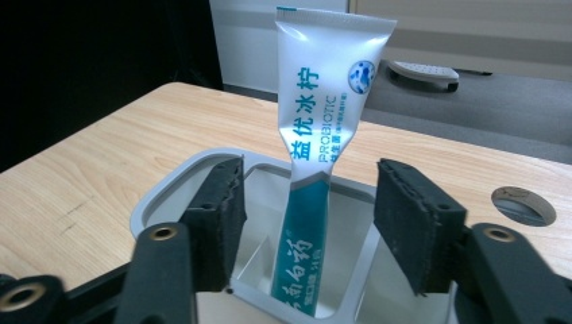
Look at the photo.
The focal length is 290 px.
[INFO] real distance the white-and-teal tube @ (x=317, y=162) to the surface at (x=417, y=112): 151.8 cm
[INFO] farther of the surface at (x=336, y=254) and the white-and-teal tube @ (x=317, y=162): The surface at (x=336, y=254)
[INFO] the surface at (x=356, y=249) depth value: 16.6 cm
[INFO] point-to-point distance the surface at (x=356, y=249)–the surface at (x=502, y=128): 151.0 cm
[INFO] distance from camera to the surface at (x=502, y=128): 132.2 cm
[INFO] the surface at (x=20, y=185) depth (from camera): 34.0 cm
